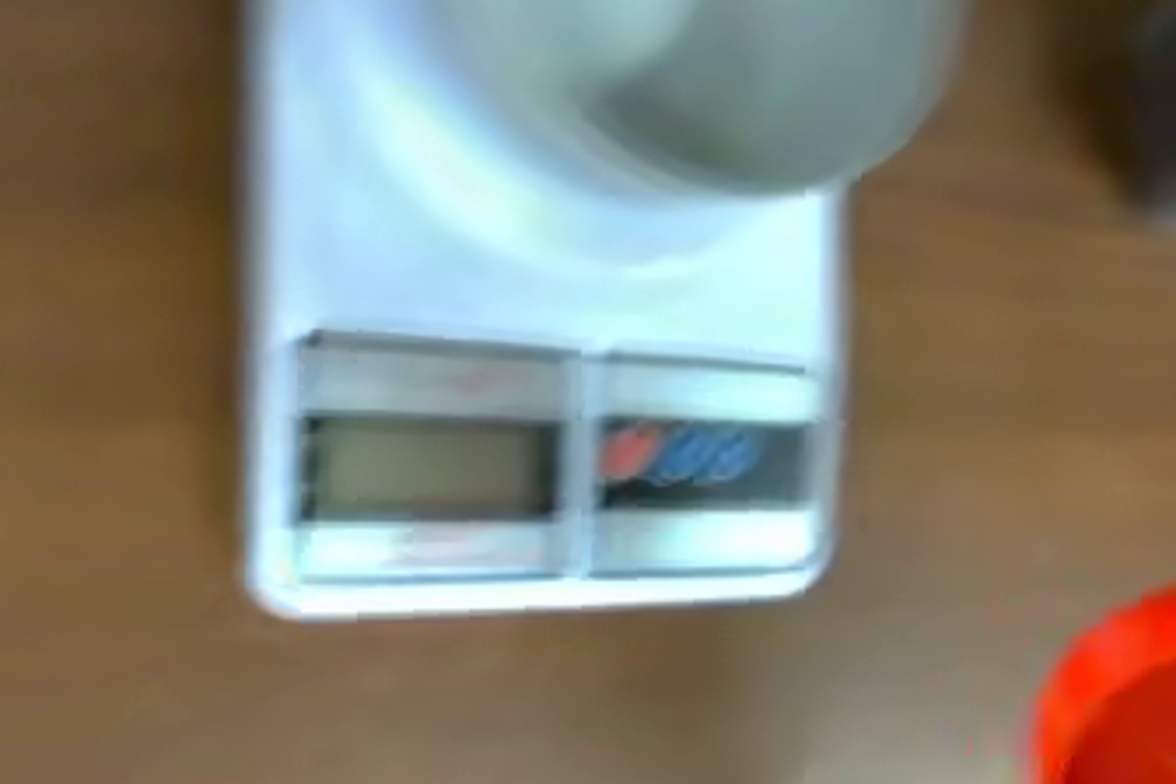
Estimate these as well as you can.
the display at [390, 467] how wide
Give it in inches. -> Approximately 1in.
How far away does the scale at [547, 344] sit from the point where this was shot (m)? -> Approximately 0.27m.
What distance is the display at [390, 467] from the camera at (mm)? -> Approximately 259mm.
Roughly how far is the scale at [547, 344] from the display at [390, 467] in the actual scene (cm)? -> Approximately 5cm.
